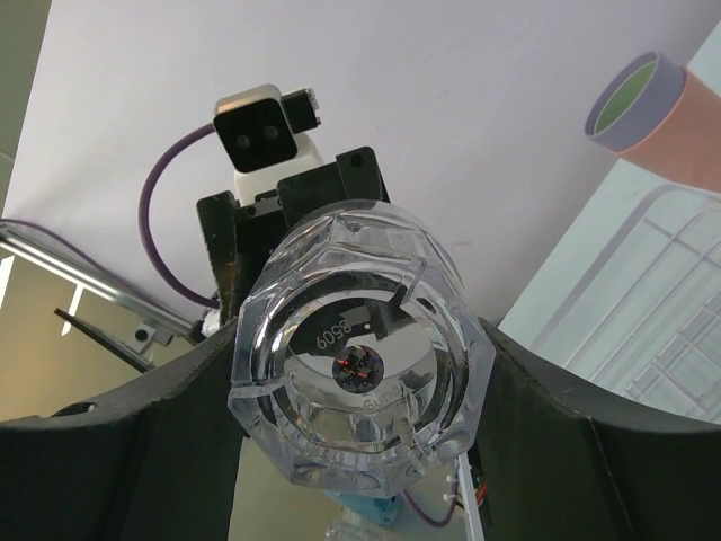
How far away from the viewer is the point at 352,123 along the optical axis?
755mm

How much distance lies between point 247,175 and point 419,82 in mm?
533

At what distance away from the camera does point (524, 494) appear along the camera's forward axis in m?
0.082

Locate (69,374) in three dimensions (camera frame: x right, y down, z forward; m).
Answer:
(-0.648, 0.222, 0.953)

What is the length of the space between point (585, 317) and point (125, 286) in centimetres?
83.5

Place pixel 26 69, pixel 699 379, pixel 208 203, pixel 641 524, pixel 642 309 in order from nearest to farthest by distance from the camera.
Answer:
pixel 641 524 → pixel 208 203 → pixel 699 379 → pixel 642 309 → pixel 26 69

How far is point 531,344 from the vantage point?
646 mm

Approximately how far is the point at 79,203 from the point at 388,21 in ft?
2.185

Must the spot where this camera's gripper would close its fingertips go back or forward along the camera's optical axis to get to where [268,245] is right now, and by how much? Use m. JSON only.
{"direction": "forward", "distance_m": 0.120}

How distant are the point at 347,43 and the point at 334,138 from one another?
5.95 inches

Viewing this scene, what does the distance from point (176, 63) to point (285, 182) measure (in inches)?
24.90

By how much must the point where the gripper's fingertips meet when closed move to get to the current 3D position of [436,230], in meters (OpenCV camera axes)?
(0.130, -0.095, 0.656)

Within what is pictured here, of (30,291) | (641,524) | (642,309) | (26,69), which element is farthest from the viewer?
(30,291)

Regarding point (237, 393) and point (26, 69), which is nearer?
point (237, 393)

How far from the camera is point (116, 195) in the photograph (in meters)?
0.836

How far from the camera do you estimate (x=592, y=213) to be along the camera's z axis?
66.7 centimetres

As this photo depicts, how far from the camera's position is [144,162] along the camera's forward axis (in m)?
0.809

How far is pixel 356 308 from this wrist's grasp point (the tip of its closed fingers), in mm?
45

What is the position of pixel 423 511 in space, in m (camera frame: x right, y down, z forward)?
(0.088, 0.364, 0.669)

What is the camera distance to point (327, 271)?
0.101 meters

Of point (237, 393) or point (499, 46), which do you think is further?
point (499, 46)

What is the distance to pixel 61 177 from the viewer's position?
0.833m

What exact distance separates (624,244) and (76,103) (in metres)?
0.921

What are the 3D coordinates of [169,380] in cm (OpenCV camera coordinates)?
(-4.0, 2.2, 8.9)

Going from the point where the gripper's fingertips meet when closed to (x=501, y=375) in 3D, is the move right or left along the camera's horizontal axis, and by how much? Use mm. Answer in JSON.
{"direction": "right", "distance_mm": 32}

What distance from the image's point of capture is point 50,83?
2.547 ft

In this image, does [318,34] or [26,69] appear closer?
[318,34]
